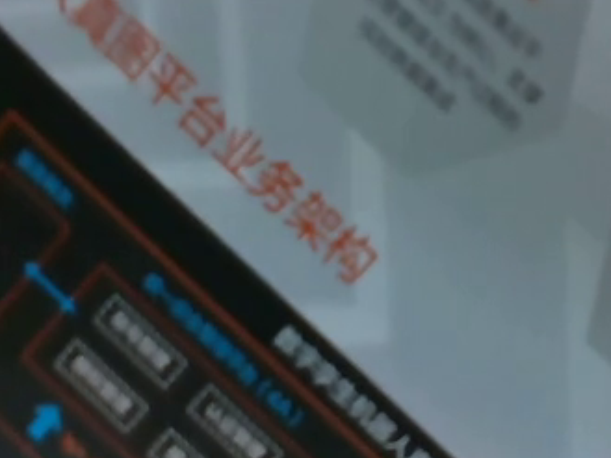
Query: The printed page at x=416, y=167 — depth, in millimetres? Roughly is fine. Reply in plain English.
Result: 145 millimeters or so.
Query: Can you measure the printed page at x=416, y=167 to the point at x=246, y=178, in millimetres? Roughly is fine. Reply in plain English.
Result: I'd say 23 millimeters.
Query: I need the actual distance from the point at x=153, y=299 to the point at x=584, y=212, not the on-screen one. I need it in millimetres. Roughly is fine. Reply in plain English.
Result: I get 58 millimeters.
Query: How far is the point at x=114, y=86 from me, looking through this camera, in millimetres? Roughly is fine. Reply in plain English.
Result: The camera is 157 millimeters from the point at x=114, y=86.
Query: For this image, determine the depth of the point at x=584, y=212. I need it in millimetres. Roughly is fine. Reply in plain English.
Result: Roughly 139 millimeters from the viewpoint.
Query: Distance of the point at x=158, y=219 from the lens, in millimetres? Roughly is fine. Reply in plain English.
Result: 154 millimeters, roughly.
